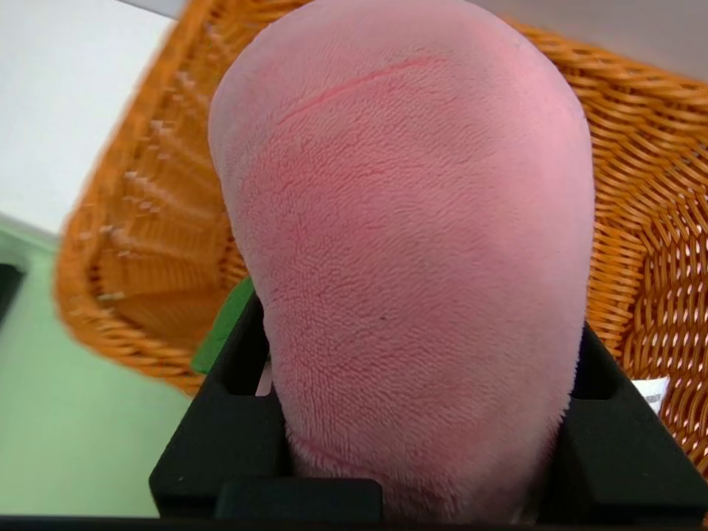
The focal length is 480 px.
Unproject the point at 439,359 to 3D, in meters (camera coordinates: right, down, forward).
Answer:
(0.013, 0.014, 0.072)

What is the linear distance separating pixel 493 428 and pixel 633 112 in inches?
8.33

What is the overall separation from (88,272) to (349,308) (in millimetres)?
160

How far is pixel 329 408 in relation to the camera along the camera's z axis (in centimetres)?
7.7

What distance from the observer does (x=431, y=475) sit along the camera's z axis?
7.5 centimetres

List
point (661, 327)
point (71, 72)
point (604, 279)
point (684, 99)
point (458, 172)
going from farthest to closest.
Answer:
1. point (71, 72)
2. point (604, 279)
3. point (661, 327)
4. point (684, 99)
5. point (458, 172)

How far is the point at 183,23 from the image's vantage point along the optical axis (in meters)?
0.211

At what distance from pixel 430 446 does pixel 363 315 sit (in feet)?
0.075

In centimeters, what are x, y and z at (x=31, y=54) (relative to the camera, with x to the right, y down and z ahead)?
(-21.2, -13.9, 31.4)

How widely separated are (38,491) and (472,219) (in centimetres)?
28.4

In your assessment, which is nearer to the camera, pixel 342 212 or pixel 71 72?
pixel 342 212

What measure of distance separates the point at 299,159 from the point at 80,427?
0.251 meters

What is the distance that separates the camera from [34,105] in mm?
305

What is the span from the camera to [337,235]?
0.241ft

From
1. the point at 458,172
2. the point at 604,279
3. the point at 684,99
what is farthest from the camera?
the point at 604,279

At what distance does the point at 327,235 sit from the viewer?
7.4cm

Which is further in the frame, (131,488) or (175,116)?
(131,488)

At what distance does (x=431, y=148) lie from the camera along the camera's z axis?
7.3 cm

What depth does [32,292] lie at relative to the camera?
273 millimetres

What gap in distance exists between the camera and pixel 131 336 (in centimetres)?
18.5

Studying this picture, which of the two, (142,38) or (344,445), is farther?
(142,38)

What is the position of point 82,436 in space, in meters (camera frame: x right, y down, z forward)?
(-0.145, 0.092, 0.255)

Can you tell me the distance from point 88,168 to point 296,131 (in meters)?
0.271
